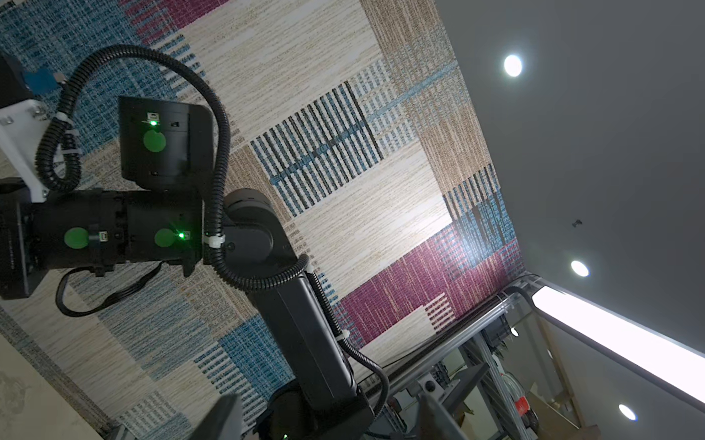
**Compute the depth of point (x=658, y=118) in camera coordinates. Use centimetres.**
159.1 cm

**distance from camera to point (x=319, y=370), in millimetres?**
343 mm

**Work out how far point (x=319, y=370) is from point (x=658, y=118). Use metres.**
1.933 m

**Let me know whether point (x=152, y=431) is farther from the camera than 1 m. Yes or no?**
no

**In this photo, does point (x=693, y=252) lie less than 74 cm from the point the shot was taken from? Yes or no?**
no

